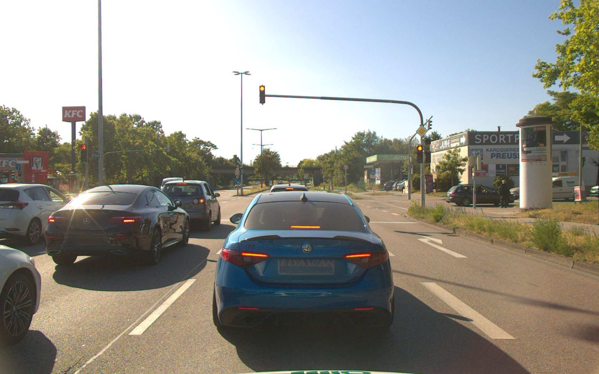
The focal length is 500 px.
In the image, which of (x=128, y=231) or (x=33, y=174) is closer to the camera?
(x=128, y=231)

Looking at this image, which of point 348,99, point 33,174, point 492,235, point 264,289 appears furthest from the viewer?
point 33,174

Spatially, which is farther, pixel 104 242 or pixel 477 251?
pixel 477 251

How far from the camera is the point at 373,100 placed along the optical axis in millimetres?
24816

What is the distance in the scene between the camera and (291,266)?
15.1 ft

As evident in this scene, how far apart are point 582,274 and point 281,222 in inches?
274

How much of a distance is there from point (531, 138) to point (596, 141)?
6258 millimetres

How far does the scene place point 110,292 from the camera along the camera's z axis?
7117 millimetres

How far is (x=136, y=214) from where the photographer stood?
29.2 feet

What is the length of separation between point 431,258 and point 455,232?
6503 mm

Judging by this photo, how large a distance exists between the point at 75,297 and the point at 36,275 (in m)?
1.84

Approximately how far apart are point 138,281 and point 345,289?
15.3 feet

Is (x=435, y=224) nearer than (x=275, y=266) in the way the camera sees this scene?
No

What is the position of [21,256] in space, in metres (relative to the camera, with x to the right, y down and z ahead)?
(-2.75, 0.68, 4.89)

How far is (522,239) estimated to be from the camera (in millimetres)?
12934

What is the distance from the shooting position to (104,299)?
6635 mm

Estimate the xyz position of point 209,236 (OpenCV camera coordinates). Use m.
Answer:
(-2.76, 1.45, 14.71)

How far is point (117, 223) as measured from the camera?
853cm

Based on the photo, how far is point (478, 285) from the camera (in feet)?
25.7

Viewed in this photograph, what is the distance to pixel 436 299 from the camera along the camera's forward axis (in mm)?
6802

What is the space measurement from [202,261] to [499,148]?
51871 millimetres

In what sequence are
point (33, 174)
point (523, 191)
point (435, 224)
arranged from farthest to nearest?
point (33, 174) → point (523, 191) → point (435, 224)

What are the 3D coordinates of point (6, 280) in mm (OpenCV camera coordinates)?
(-2672, 827, 4513)
